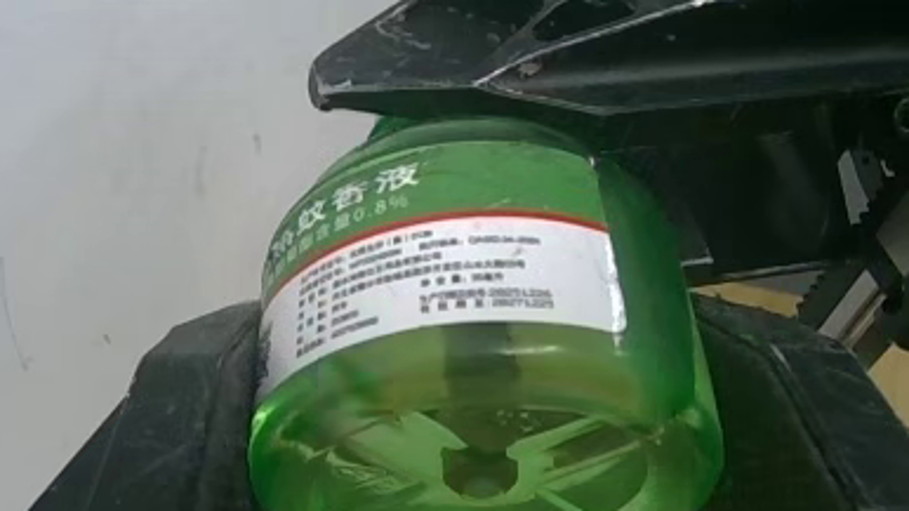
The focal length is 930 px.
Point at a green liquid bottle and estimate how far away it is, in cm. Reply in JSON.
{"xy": [476, 380], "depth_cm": 7.1}
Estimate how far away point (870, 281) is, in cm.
12.3
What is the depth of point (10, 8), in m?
0.278
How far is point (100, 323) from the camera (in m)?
0.341
